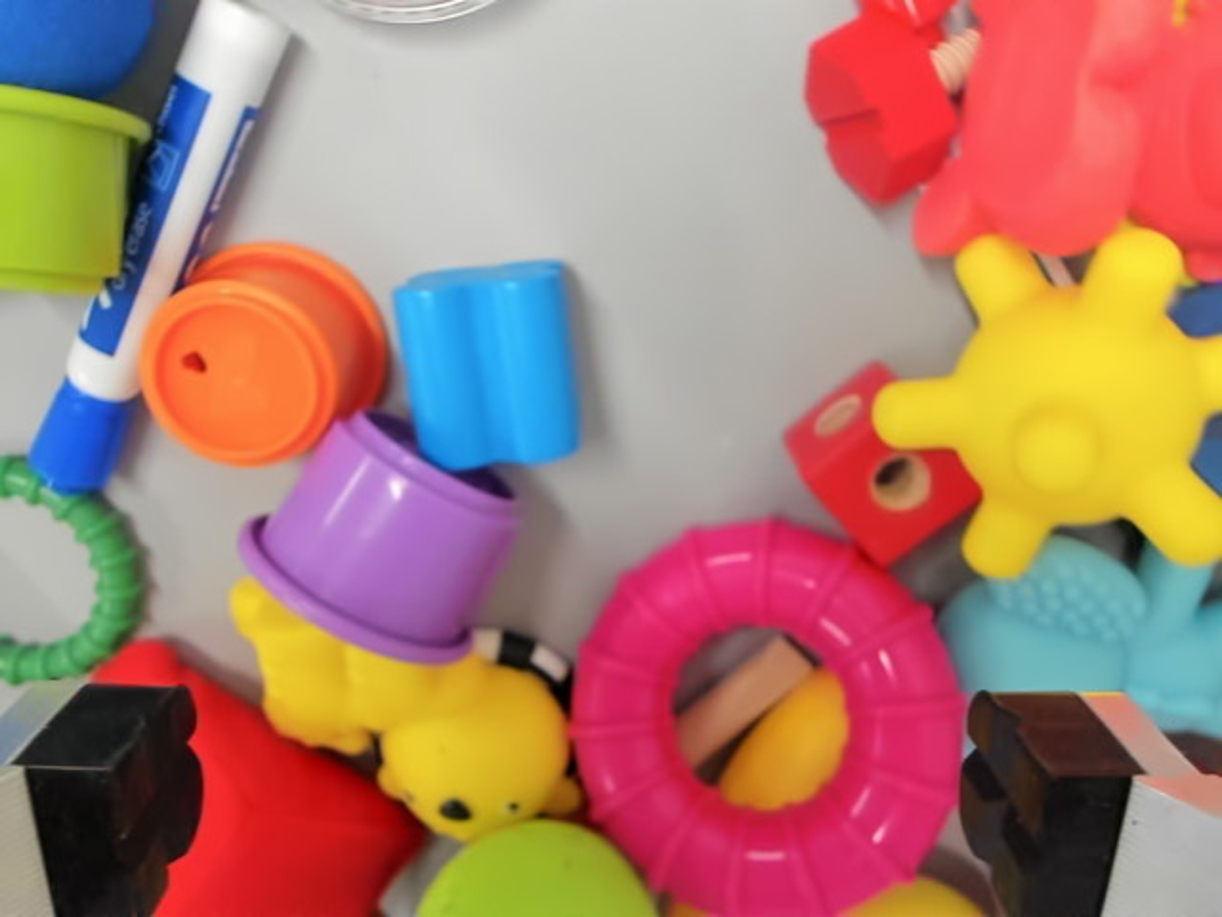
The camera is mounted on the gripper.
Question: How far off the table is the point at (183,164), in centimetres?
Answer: about 1.8 cm

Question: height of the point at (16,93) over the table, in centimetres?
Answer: about 5.0 cm

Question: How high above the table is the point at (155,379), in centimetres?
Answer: about 3.3 cm

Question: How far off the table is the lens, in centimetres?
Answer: about 23.9 cm

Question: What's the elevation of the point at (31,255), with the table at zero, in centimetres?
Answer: about 4.8 cm

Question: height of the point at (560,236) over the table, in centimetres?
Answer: about 0.0 cm

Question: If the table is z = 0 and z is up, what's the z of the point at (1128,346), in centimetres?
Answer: about 5.9 cm

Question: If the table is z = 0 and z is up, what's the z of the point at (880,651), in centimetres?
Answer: about 4.0 cm

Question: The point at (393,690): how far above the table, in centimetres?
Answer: about 3.3 cm

